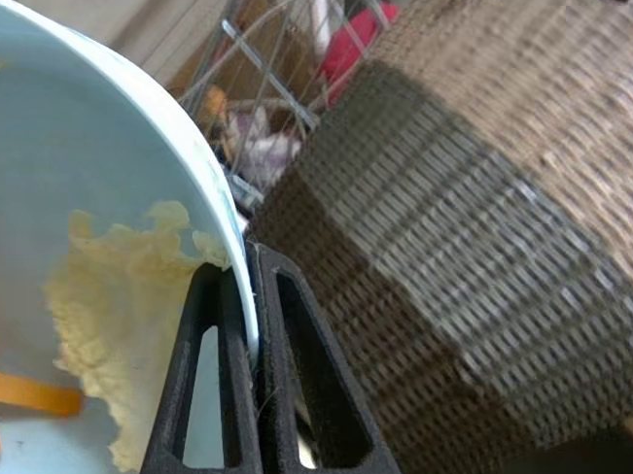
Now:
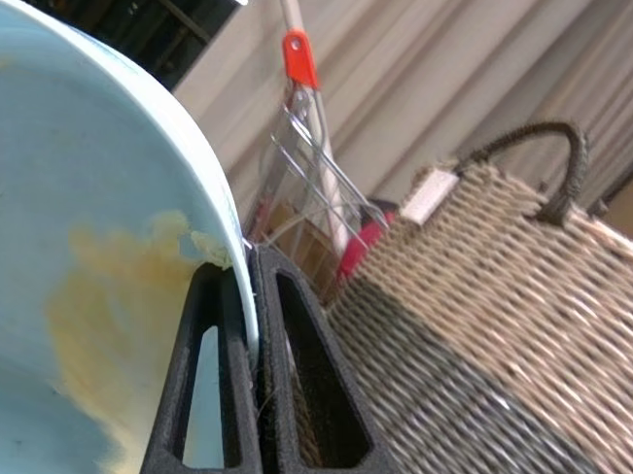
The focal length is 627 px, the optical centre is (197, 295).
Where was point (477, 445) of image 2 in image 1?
[496, 237]
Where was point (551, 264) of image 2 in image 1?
[605, 45]
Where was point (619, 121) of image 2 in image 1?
out of view
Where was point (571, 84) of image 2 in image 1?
out of view
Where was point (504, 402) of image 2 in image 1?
[529, 194]
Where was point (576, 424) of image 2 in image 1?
[599, 217]
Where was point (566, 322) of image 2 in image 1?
[609, 110]
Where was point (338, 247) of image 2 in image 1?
[320, 43]
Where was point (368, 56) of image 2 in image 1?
out of view
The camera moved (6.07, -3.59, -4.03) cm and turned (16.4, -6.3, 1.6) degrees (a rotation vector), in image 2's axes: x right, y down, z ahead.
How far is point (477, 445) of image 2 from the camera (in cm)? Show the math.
In image 1: (496, 237)
Lens distortion: small
Corrected for the turn = (496, 237) rotated by (-16.4, 6.3, -1.6) degrees = (591, 410)
Shift in x = 591 - 477 = 114 px
Pixels from centre = 591 - 197 = 394 px
Depth = (focal length * move right - pixels from centre * move ahead) / shift = (627 * 6.07 - 394 * (-4.03)) / 114 = (3805.89 - (-1587.82)) / 114 = 5393.71 / 114 = 47.3 cm
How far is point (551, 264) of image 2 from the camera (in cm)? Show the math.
In image 1: (605, 45)
Lens distortion: small
Corrected for the turn = (605, 45) rotated by (-16.4, 6.3, -1.6) degrees = (671, 213)
Shift in x = 671 - 551 = 120 px
Pixels from centre = 671 - 197 = 474 px
Depth = (focal length * move right - pixels from centre * move ahead) / shift = (627 * 6.07 - 474 * (-4.03)) / 120 = (3805.89 - (-1910.22)) / 120 = 5716.11 / 120 = 47.6 cm
